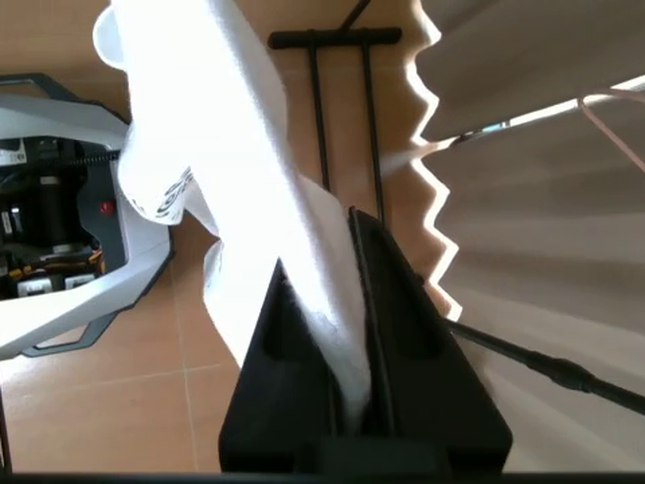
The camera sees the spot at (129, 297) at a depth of 0.985 m.
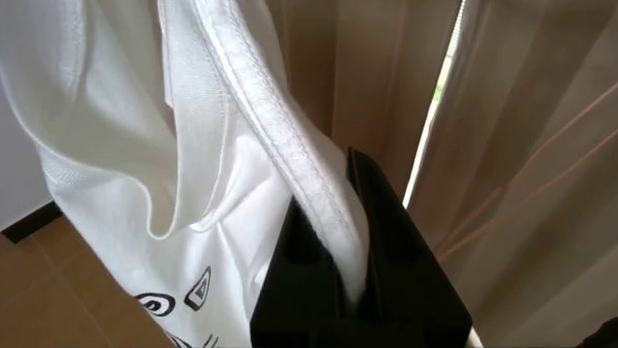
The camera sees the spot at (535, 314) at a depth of 0.831 m.
